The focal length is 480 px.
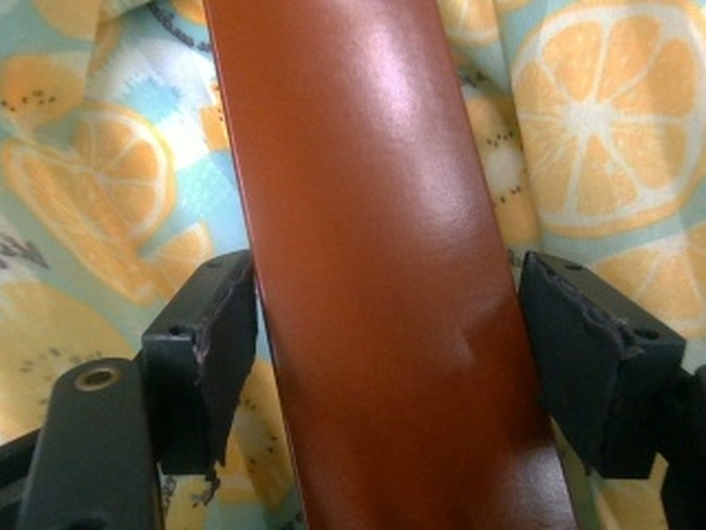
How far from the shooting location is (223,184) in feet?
0.487

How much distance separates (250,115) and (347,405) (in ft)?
0.195

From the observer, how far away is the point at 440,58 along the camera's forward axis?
96 millimetres

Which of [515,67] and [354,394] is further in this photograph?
[515,67]

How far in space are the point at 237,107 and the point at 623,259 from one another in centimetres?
8.2

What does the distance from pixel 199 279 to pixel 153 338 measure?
2.1 centimetres

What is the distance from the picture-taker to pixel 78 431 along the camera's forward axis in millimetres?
52

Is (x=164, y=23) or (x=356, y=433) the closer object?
(x=356, y=433)

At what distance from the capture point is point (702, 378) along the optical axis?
6.2 centimetres

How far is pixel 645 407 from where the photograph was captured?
0.067 meters

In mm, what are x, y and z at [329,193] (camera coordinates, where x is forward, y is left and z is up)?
(93, 5, 14)

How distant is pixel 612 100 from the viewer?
0.098 meters

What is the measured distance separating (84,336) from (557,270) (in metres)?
0.090

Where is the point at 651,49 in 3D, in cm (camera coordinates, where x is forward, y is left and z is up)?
(9.3, -5.7, 4.1)

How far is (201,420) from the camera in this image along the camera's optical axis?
0.229ft

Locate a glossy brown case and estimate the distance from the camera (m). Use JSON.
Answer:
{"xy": [391, 288], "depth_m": 0.091}

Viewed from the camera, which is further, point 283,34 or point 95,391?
point 283,34

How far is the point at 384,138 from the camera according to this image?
9.4cm
